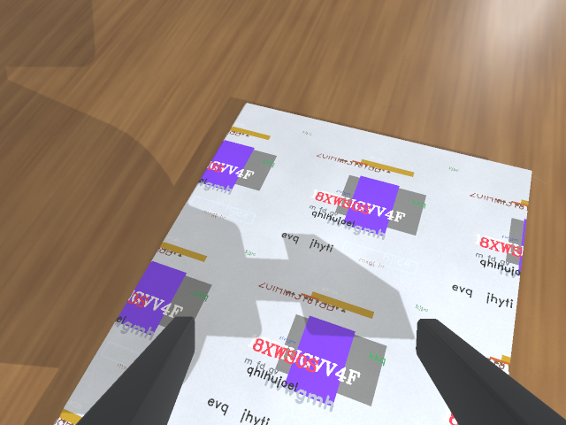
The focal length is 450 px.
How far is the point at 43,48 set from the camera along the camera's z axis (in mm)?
321

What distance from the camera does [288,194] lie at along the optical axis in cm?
21.2

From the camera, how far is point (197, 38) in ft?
1.043

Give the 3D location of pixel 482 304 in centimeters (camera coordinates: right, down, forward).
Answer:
(7.8, 3.6, 17.8)

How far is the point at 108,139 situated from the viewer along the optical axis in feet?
0.882

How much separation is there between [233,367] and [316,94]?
0.176m

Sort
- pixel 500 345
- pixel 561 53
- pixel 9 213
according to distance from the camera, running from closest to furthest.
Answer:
pixel 500 345 → pixel 9 213 → pixel 561 53

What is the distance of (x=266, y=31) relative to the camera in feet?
1.045

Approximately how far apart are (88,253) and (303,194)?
11.2 cm

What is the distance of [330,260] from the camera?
0.630 ft

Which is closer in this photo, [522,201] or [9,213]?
[522,201]

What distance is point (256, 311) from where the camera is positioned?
0.595 feet

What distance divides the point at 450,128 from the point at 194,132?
0.489ft

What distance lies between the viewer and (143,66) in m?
0.304

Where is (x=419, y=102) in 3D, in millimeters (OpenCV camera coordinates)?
(82, -66, 273)

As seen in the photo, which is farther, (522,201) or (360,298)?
(522,201)

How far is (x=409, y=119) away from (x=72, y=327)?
0.688 feet
